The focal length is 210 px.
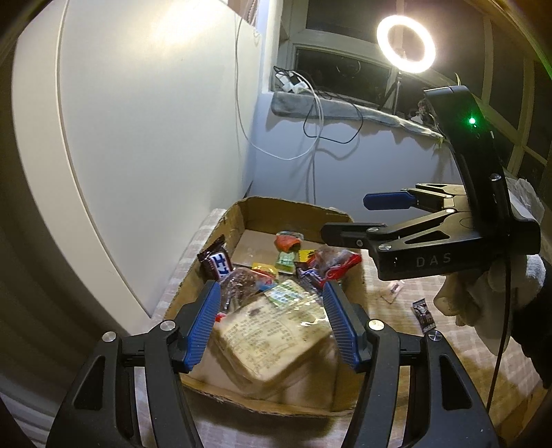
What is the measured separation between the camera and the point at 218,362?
0.585 ft

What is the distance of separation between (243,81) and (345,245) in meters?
0.463

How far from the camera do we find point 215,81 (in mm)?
286

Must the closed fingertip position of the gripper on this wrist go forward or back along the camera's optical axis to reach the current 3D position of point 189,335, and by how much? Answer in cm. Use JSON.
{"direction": "back", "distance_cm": 6.1}

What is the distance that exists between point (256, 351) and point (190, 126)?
28.4 cm

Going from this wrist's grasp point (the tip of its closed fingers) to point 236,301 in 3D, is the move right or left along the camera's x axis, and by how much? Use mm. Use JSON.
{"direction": "left", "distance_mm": 32}

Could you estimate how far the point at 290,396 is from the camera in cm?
15.5

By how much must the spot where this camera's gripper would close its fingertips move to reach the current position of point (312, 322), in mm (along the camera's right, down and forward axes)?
(39, 53, 55)

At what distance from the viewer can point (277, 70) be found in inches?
25.11

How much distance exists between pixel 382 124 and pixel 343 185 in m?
0.268

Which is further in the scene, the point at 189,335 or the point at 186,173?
the point at 186,173

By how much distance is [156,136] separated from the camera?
19.0 centimetres

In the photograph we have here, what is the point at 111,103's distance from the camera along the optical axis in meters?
0.111

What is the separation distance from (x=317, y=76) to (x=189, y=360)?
1.508 m

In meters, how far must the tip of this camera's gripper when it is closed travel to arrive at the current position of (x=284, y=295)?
0.090

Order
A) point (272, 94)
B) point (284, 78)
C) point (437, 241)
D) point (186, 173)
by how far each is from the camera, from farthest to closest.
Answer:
point (284, 78) > point (272, 94) > point (186, 173) > point (437, 241)

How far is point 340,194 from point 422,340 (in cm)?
73.7

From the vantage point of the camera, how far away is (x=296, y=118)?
24.14 inches

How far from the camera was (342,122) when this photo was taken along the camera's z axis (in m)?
0.596

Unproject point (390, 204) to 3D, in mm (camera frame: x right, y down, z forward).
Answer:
(124, -27, 198)

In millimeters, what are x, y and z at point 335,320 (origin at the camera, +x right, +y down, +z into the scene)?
(30, 43, 91)

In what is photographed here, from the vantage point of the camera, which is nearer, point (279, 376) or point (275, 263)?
point (279, 376)

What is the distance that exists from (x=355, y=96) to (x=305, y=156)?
0.893 metres

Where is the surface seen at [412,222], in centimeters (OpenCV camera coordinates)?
(8.5, -0.4, 10.8)

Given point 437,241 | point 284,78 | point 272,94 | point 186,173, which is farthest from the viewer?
point 284,78

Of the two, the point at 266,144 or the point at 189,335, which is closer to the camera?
the point at 189,335

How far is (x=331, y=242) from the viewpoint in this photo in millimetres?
157
